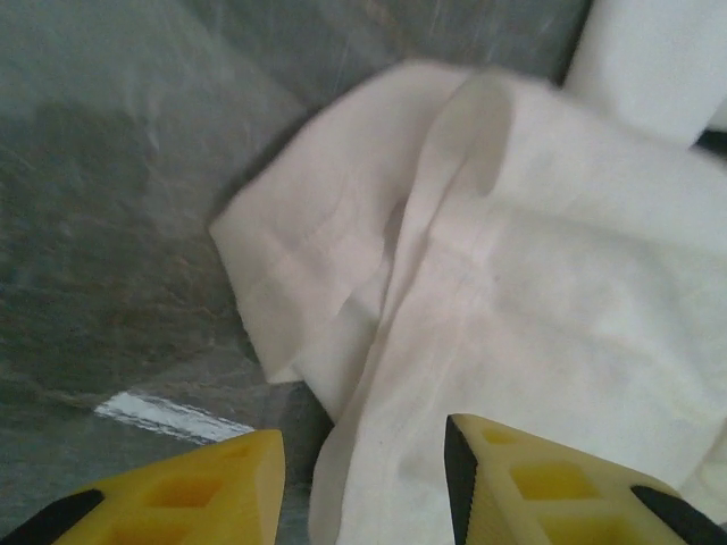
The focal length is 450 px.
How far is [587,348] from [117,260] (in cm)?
13.7

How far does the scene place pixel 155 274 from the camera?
111 mm

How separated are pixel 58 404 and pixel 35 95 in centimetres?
7.0

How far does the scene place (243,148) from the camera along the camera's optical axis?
0.115 meters

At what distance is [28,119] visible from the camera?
0.092 meters

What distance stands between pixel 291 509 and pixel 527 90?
0.464 feet

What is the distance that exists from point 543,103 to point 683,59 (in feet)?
0.415

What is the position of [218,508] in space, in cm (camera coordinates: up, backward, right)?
(-3.2, -6.1, -1.9)

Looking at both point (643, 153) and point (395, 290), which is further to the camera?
point (395, 290)

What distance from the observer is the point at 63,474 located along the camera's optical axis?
4.32 inches

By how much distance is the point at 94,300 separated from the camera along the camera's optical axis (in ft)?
0.345

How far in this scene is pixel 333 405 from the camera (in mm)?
138

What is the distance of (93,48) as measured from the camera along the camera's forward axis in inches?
3.73

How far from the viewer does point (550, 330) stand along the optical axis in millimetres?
138

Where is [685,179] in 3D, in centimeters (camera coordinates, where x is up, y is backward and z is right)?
(2.3, -10.8, 8.0)

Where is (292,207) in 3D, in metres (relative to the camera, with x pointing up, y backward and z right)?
(0.017, -0.114, -0.017)

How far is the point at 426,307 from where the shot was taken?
0.133 meters

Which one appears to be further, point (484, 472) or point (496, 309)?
point (496, 309)

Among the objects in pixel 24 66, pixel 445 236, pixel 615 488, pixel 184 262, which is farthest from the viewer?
pixel 445 236

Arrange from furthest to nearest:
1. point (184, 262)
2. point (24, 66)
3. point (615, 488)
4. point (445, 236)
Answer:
point (445, 236), point (184, 262), point (24, 66), point (615, 488)

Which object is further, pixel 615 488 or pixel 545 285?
pixel 545 285

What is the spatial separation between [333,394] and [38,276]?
0.083 meters
